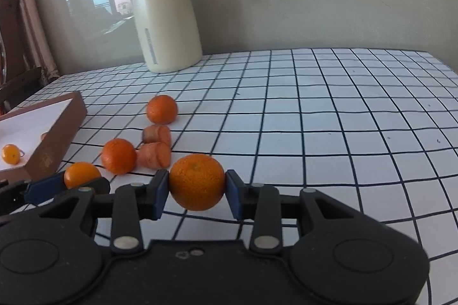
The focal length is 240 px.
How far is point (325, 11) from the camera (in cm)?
44.6
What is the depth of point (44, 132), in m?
0.37
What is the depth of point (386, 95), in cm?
26.0
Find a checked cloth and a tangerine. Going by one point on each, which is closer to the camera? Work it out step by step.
Checked cloth: at (330, 109), depth ≈ 26.6 cm
Tangerine: at (197, 182), depth ≈ 12.1 cm
Depths: 12.1 < 26.6
Closer to the camera: tangerine
